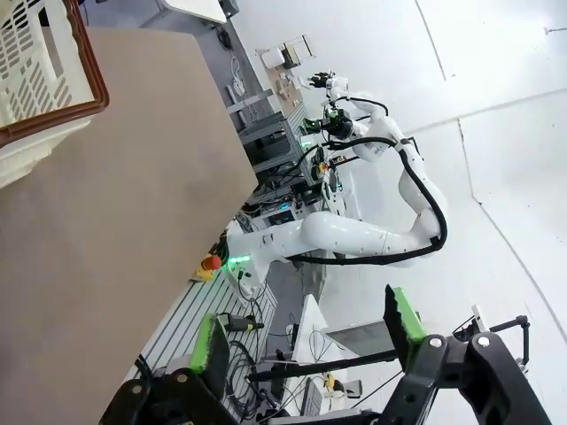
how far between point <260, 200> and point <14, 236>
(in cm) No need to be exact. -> 303 cm
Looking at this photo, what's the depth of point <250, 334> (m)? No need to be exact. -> 1.10 m
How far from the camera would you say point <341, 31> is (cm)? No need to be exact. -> 381 cm
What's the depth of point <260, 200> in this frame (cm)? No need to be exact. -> 332 cm
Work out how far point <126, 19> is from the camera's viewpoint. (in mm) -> 2036 mm
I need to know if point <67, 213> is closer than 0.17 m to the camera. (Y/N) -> N
